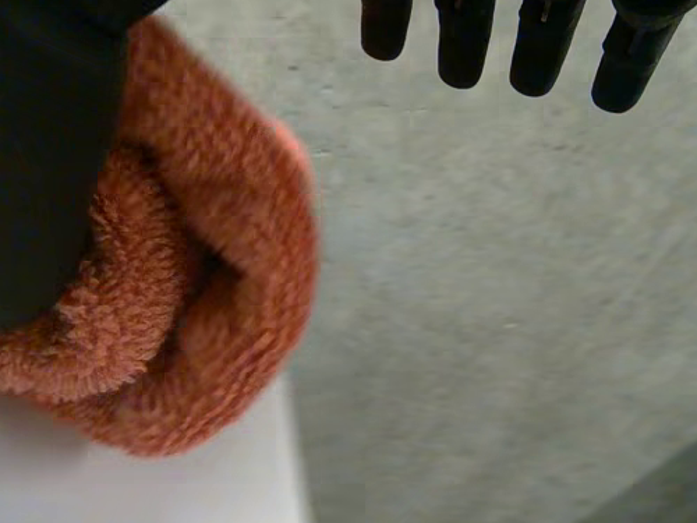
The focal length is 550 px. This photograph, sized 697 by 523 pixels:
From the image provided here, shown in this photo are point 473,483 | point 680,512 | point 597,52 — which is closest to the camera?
point 597,52

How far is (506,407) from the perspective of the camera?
771 mm

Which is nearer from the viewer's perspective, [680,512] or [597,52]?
[597,52]

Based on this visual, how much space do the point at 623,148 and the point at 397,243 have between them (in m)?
0.27

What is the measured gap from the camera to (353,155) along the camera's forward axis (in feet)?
1.81

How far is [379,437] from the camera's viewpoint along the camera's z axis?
0.75m

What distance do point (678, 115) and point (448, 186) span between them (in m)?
0.27

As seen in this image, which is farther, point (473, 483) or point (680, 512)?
point (680, 512)

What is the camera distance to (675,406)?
2.779 feet

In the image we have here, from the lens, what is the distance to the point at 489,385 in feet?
2.44

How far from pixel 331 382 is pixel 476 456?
0.28m

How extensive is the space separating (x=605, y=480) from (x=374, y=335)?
552 mm

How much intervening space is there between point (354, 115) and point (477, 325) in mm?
312

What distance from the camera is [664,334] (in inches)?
30.00

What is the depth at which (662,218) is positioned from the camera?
2.176 ft

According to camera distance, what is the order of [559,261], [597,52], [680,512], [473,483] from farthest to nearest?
[680,512], [473,483], [559,261], [597,52]

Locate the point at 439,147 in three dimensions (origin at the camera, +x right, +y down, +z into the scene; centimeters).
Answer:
(9.4, -11.7, 56.5)

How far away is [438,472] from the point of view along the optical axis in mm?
811

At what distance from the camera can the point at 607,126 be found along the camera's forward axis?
589mm

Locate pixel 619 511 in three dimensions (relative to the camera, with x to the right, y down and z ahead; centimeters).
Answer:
(49.2, 45.2, 96.3)

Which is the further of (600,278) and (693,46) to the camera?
(600,278)

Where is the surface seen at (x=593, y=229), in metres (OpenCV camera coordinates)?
(0.293, -0.038, 0.651)

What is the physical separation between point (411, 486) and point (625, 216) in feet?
1.59
